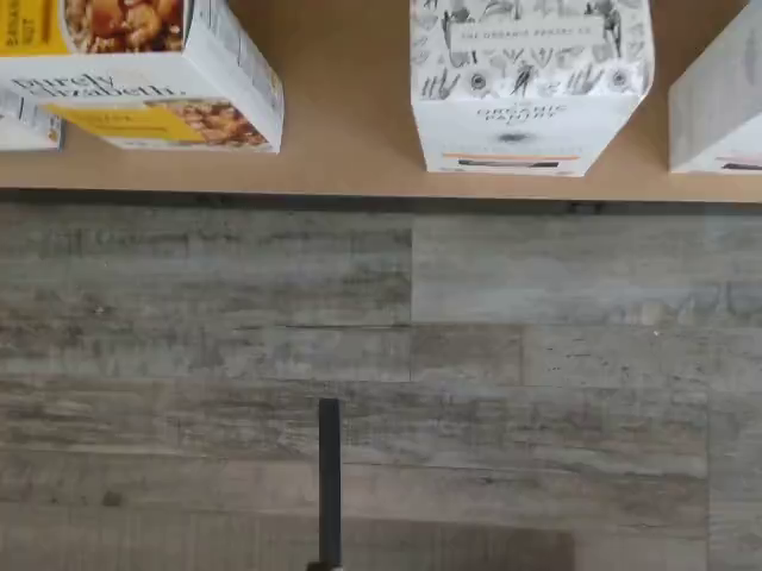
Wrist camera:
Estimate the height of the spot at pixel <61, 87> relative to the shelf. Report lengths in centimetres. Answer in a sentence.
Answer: Relative to the shelf, the height of the spot at pixel <61, 87> is 15.5 centimeters.
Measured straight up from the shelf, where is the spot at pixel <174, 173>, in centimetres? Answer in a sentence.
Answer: The spot at pixel <174, 173> is 0.0 centimeters above the shelf.
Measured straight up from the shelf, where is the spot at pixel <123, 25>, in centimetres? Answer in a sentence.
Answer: Relative to the shelf, the height of the spot at pixel <123, 25> is 19.7 centimeters.
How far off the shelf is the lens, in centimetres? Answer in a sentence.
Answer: The camera is 55.6 centimeters above the shelf.
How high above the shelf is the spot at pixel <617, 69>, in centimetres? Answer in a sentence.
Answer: Relative to the shelf, the height of the spot at pixel <617, 69> is 18.6 centimeters.
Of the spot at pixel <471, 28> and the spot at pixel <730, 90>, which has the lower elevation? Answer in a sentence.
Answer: The one that's lower is the spot at pixel <730, 90>.
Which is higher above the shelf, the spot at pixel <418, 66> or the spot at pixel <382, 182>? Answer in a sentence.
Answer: Of the spot at pixel <418, 66> and the spot at pixel <382, 182>, the spot at pixel <418, 66> is higher.
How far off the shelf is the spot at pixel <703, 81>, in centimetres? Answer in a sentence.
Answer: Relative to the shelf, the height of the spot at pixel <703, 81> is 8.5 centimeters.
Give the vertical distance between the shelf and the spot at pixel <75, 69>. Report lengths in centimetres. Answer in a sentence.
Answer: Relative to the shelf, the height of the spot at pixel <75, 69> is 17.9 centimeters.
